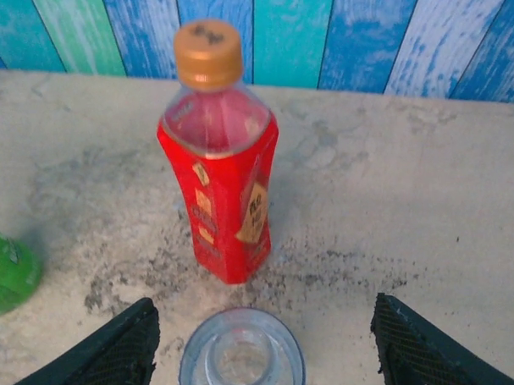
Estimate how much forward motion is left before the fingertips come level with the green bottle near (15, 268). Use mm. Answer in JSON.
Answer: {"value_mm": 143}
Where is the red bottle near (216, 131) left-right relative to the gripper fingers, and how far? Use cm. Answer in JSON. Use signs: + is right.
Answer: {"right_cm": -2.5}
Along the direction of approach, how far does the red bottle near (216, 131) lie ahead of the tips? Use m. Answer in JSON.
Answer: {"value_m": 0.092}
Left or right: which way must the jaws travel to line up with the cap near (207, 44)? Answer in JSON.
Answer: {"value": "left"}
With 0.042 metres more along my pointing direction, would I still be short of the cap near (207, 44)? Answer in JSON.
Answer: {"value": true}
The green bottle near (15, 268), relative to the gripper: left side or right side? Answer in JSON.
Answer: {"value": "left"}
